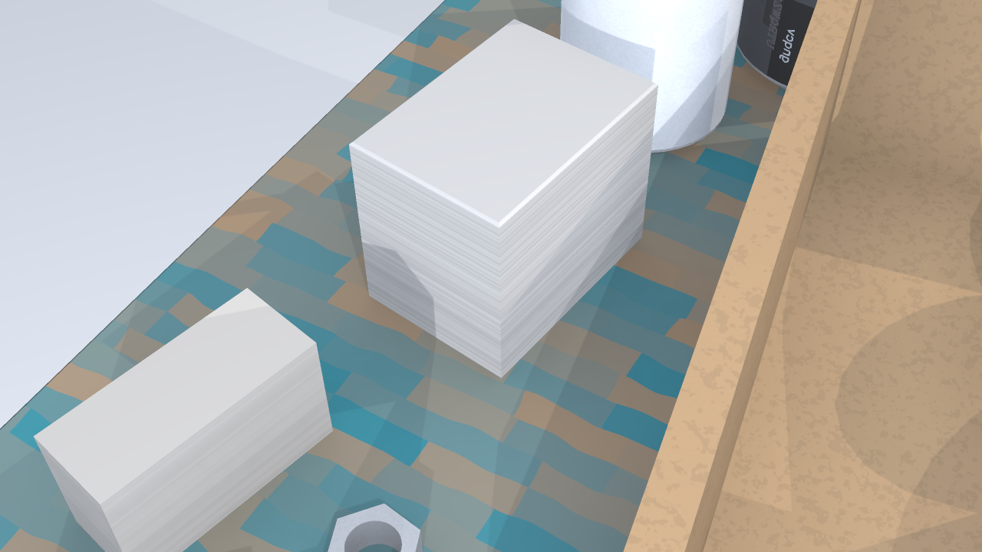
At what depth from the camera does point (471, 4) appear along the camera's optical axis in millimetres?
427

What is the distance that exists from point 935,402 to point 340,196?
176mm

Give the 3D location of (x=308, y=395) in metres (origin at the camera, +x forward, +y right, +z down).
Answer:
(0.287, -0.043, 0.028)

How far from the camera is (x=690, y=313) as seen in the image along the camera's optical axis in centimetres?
32.8

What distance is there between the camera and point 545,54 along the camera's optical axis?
0.314 m

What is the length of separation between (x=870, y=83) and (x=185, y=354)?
0.204 m

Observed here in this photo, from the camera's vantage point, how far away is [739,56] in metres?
0.404

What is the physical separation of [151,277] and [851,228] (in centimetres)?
107.8

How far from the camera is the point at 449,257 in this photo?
294 mm

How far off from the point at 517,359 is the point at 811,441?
76 mm

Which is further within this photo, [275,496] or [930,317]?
[930,317]

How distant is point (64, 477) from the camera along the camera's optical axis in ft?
0.860

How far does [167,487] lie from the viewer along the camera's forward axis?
0.865 ft

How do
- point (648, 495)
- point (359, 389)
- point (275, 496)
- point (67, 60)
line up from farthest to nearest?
1. point (67, 60)
2. point (359, 389)
3. point (275, 496)
4. point (648, 495)

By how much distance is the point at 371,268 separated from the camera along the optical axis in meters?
0.323

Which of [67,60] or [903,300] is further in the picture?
[67,60]

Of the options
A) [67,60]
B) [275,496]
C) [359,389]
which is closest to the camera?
[275,496]

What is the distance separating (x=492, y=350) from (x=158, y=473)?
0.089 m

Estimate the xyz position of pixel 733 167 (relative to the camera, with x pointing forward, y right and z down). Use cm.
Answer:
(36.7, 7.4, -3.3)

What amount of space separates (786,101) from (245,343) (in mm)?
134

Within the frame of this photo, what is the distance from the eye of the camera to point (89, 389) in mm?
313

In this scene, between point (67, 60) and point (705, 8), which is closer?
point (705, 8)

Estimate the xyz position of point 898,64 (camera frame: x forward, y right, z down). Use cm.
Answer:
(33.7, 11.3, -5.9)
